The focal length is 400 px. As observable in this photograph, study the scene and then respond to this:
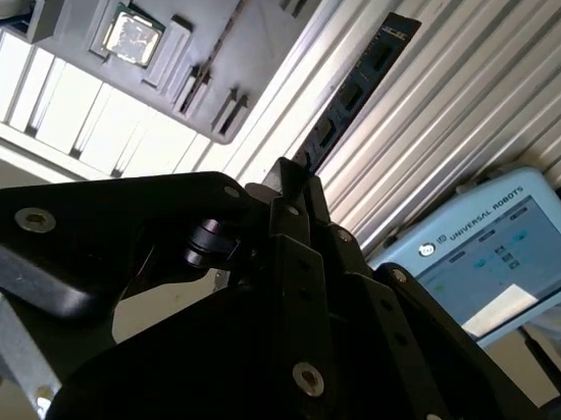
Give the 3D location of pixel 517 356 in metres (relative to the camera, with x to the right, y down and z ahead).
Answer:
(0.614, 0.379, 1.053)

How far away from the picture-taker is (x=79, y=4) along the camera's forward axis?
11.27 inches

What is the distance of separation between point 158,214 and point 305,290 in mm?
36

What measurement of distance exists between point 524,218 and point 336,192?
0.189 metres

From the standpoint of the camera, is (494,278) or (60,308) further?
(494,278)

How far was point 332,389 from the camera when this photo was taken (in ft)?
0.211

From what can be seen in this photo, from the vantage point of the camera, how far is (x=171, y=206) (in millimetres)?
92

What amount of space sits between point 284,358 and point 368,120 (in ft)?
1.072

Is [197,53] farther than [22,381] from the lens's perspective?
Yes

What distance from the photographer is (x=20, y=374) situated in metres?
0.068

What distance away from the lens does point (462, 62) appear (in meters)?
0.342

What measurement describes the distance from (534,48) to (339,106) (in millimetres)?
291

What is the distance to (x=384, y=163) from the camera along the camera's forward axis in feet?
1.280

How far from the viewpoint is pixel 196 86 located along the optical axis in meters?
0.320

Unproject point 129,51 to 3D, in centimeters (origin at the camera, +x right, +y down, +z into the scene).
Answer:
(-11.5, -12.1, 30.1)

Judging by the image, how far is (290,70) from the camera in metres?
0.333

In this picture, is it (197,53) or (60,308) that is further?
(197,53)

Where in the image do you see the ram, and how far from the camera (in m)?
(357, 87), 0.143 m
